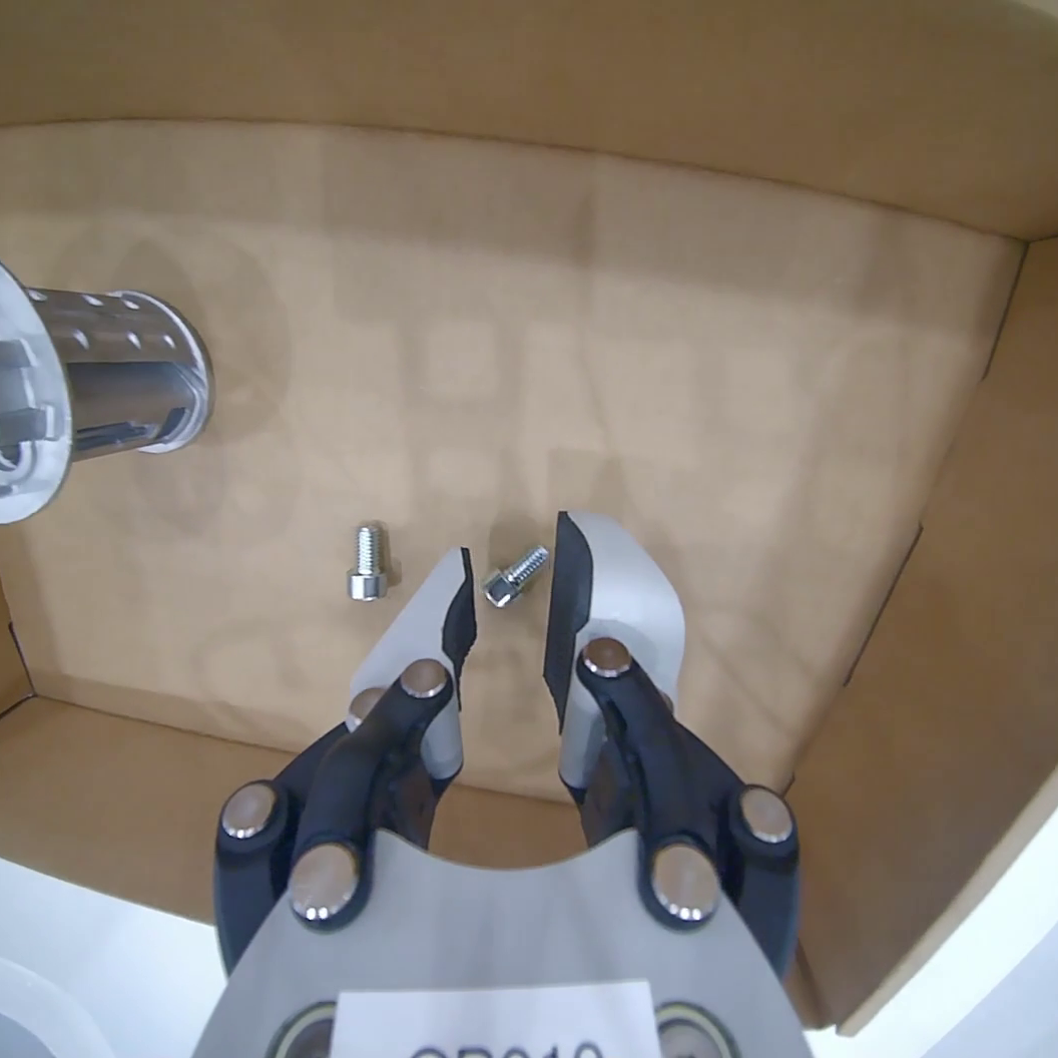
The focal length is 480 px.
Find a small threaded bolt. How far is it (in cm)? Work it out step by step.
Pixel: (504, 585)
Endpoints: (488, 601), (542, 547)
Size in pixels = √((542 - 488)² + (601 - 547)²) = 76 px
Real size ≈ 2.2 cm
Distance = focal length × real size / size in pixels = 480 × 2.2 / 76 = 13.9 cm
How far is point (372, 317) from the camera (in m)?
0.12
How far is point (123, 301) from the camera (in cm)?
11.8
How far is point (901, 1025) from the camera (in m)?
0.23
